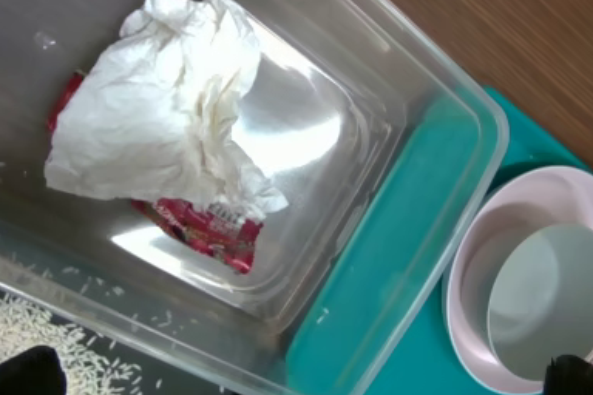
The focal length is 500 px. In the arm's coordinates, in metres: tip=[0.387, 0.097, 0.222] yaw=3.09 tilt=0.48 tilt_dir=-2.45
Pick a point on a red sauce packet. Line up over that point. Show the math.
Red sauce packet: pixel (220, 233)
Going straight down, the gripper lands at: (178, 212)
Gap right in the picture: about 0.023 m
Gap up in the picture: about -0.013 m
Picture right, in the arm's axes = (cos(yaw), sin(yaw)) = (cos(3.09), sin(3.09)) = (-0.999, 0.052)
Picture up, in the arm's axes = (-sin(yaw), cos(yaw)) = (-0.052, -0.999)
Move = gap right * picture right + gap up * picture up = 0.023 * (-0.999, 0.052) + (-0.013) * (-0.052, -0.999) = (-0.022, 0.014) m
Target = tip + move = (0.387, 0.097) + (-0.022, 0.014) = (0.365, 0.111) m
Distance to move = sqrt((-0.022)^2 + 0.014^2) = 0.026 m
Lined up already (within 0.02 m)? 0.026 >= 0.02, so no
